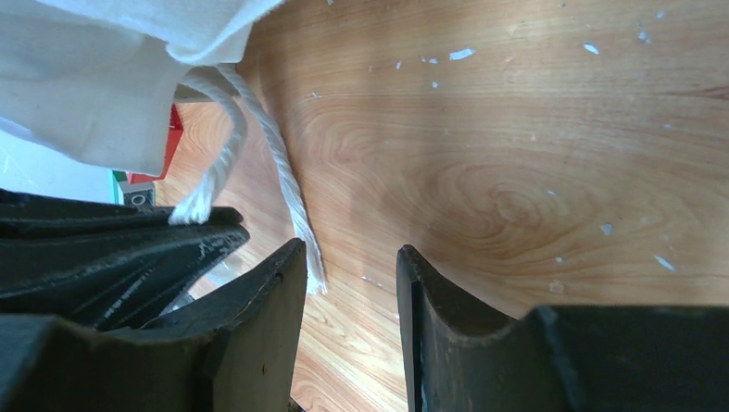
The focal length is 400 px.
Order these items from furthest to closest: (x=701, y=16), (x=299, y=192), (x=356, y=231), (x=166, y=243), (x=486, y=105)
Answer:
1. (x=299, y=192)
2. (x=356, y=231)
3. (x=166, y=243)
4. (x=486, y=105)
5. (x=701, y=16)

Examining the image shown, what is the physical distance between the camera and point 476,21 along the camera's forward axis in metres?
0.116

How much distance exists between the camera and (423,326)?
7.8 cm

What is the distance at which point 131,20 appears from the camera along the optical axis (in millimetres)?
95

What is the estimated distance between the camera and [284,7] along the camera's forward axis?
0.614ft

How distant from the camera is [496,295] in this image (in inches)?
5.14

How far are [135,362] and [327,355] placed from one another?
7.41 inches

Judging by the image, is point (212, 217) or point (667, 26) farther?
point (212, 217)

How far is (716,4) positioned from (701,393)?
85mm

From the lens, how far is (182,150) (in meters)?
0.336

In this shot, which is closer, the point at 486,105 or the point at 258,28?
the point at 486,105

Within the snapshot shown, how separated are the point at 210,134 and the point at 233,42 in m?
0.192

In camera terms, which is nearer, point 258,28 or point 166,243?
point 166,243

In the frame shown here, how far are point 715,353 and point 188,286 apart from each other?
0.580 feet

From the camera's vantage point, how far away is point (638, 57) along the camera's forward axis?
0.089 metres

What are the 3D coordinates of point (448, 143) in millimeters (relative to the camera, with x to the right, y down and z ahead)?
(28, -21, 133)

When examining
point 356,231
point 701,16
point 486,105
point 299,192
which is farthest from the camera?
point 299,192

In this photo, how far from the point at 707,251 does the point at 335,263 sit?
0.144 metres

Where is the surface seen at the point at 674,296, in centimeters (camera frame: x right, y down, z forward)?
(7.4, 2.1, 9.3)

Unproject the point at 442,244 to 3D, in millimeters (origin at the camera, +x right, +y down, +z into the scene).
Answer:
(28, 14, 144)

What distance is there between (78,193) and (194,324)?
586 mm

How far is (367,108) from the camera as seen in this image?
0.159 m

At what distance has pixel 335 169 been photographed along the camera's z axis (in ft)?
0.599
